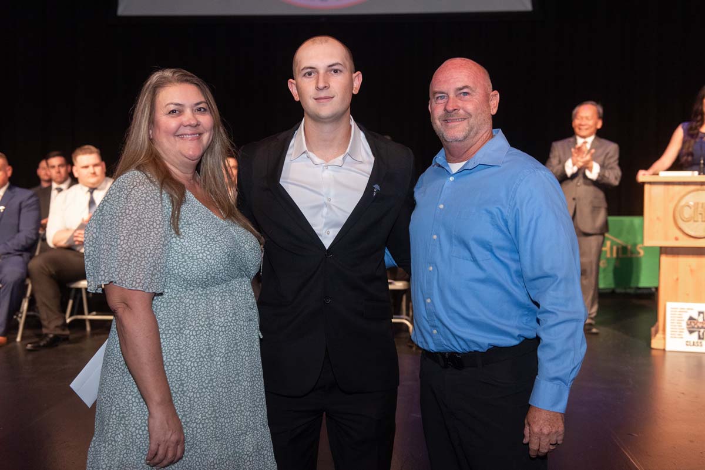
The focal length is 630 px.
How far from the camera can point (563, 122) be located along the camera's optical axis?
8.88 metres

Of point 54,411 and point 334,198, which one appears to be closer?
point 334,198

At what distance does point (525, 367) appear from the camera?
1887 millimetres

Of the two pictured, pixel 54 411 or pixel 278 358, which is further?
pixel 54 411

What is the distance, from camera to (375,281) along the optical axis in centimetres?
206

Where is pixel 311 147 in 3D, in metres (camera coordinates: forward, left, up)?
(2.15, 0.14, 0.30)

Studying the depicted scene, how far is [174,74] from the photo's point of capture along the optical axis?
190 centimetres

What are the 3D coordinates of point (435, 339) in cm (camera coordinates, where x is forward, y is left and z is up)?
(197, -26, -32)

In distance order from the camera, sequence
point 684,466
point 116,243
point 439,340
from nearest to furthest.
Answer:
point 116,243 < point 439,340 < point 684,466

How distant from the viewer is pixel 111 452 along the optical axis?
1.65 meters

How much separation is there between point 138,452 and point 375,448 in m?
0.76

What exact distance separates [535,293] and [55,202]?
547 cm

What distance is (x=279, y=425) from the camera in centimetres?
205

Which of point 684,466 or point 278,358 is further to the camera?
point 684,466

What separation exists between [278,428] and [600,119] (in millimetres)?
4979

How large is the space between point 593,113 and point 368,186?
451 centimetres

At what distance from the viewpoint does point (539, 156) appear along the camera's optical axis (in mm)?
8828

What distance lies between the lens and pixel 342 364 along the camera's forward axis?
79.2 inches

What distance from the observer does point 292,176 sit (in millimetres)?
2117

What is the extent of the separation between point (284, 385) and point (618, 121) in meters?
8.24

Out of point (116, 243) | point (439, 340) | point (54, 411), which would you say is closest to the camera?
point (116, 243)

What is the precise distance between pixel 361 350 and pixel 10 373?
12.2 feet

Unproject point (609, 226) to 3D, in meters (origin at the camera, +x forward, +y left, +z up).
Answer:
(8.05, -3.26, 0.10)
